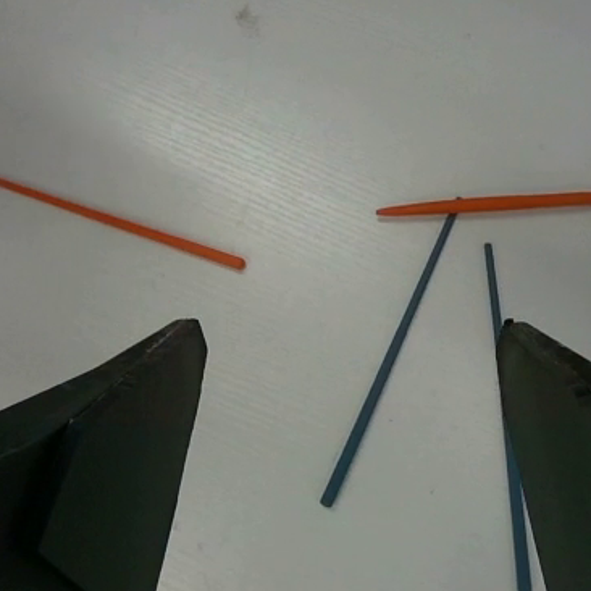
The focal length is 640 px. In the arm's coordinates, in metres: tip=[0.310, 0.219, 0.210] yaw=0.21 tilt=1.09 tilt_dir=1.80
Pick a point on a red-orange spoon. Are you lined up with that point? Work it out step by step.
Red-orange spoon: pixel (548, 199)
Going straight down, the gripper lands at: (363, 372)
Error right in the picture ≈ 0.106 m
Error up in the picture ≈ 0.096 m
Picture right, in the arm's axes = (cos(yaw), sin(yaw)) = (cos(0.21), sin(0.21)) = (0.978, 0.208)
Picture up, in the arm's axes = (-sin(yaw), cos(yaw)) = (-0.208, 0.978)
Move = error right · picture right + error up · picture up = 0.106 · (0.978, 0.208) + 0.096 · (-0.208, 0.978) = (0.084, 0.116) m
Goal = tip + move = (0.310, 0.219) + (0.084, 0.116) = (0.394, 0.335) m
Length of the move = √(0.084² + 0.116²) = 0.143 m
Lined up (within 0.02 m)? 0.143 ≥ 0.02, so no
